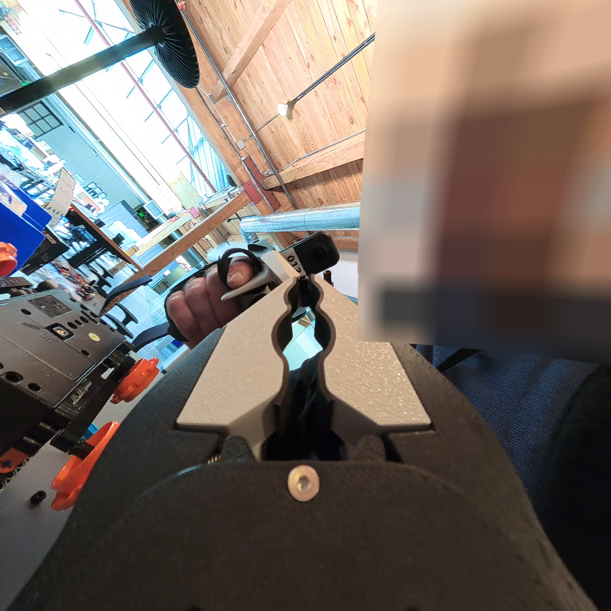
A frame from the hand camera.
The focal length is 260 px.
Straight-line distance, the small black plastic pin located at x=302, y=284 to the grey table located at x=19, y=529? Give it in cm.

Close to 23.9 centimetres.

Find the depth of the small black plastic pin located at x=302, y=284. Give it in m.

The camera is 0.136 metres from the small black plastic pin located at x=302, y=284.

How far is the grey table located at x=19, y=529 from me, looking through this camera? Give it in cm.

I'd estimate 16.4 centimetres.

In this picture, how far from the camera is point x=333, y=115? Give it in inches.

That's 106.0 inches.

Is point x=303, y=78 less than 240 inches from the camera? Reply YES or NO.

YES

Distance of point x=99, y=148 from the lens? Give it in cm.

I'd say 493.1 centimetres.

